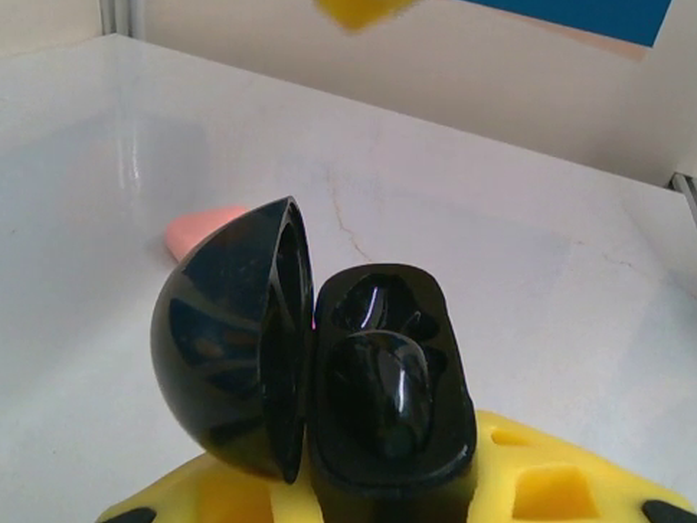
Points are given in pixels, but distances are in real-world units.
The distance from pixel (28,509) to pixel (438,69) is 58.5 centimeters.
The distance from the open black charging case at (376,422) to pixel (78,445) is 22.3 centimeters.
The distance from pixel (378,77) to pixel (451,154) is 18.5 centimeters.
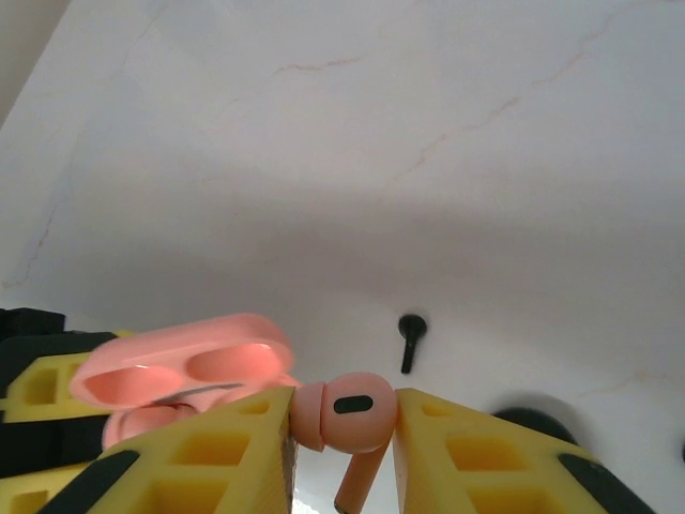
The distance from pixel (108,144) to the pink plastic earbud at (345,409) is 43.2 centimeters.
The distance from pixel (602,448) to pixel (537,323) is 6.1 centimeters.
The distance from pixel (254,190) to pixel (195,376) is 22.1 centimeters.
